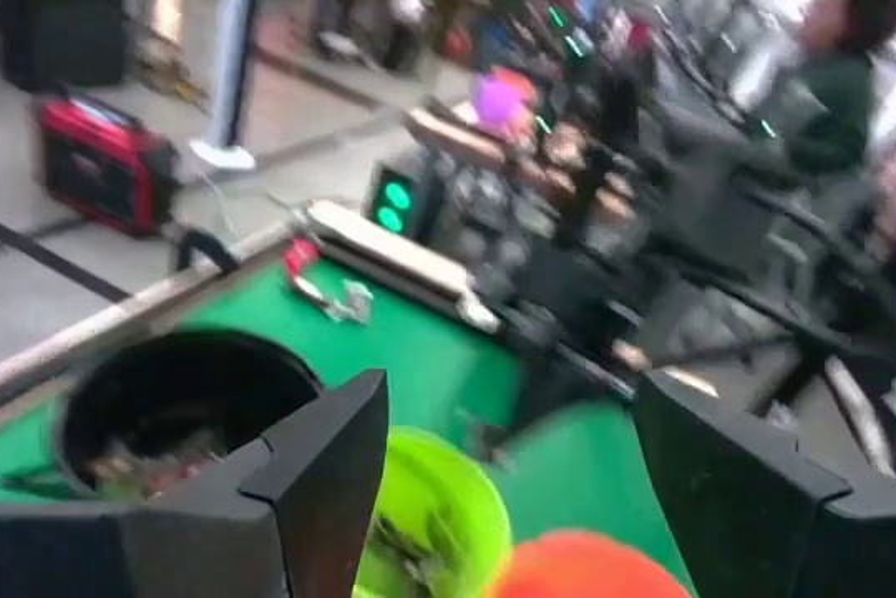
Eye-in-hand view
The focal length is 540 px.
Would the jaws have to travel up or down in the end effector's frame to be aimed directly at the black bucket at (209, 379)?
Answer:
down
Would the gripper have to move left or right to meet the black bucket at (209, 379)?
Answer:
left
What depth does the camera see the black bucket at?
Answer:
45.0 cm
